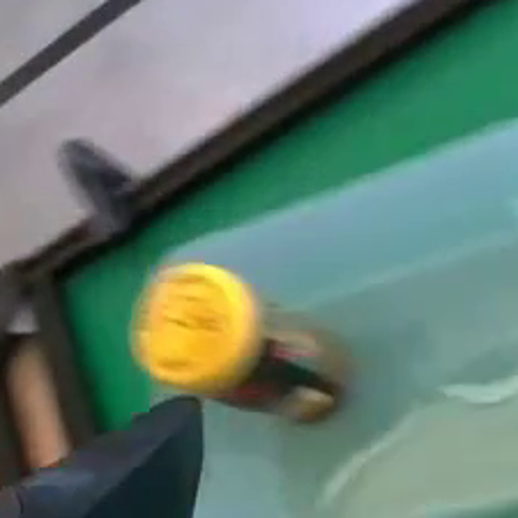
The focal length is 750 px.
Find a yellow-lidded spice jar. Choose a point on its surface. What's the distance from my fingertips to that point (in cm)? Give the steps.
Where the fingertips would meet: pixel (391, 430), depth ≈ 11.0 cm
Yellow-lidded spice jar: pixel (226, 348), depth ≈ 28.3 cm
Forward = object depth - fingertip depth = 28.3 - 11.0 = 17.3 cm
Right of the fingertips ≈ -4.6 cm
Down from the fingertips ≈ 0.0 cm
Distance = √(forward² + right² + down²) = √(17.3² + (-4.6)² + 0.0²) = 17.9 cm
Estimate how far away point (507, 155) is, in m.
0.297
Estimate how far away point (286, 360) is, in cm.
31.4
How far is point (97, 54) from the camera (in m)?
1.657
